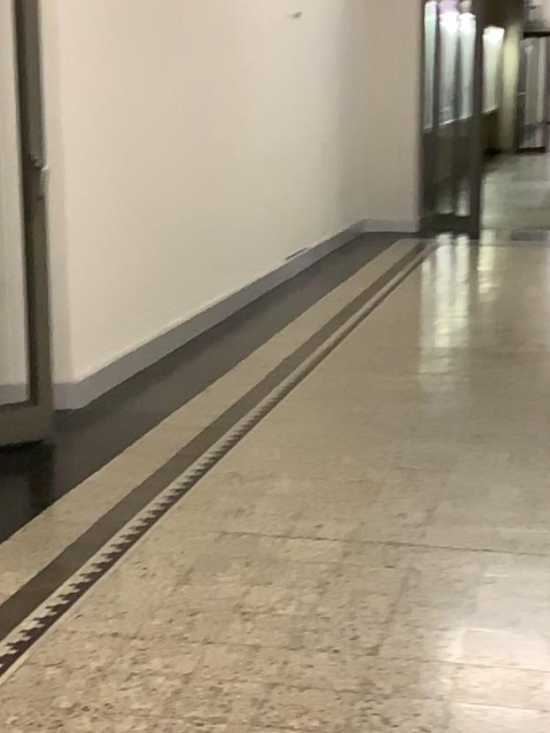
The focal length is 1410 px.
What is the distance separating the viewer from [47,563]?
3976 mm

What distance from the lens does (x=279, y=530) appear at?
4.26m

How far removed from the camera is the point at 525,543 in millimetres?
4107

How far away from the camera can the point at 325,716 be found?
3052 mm
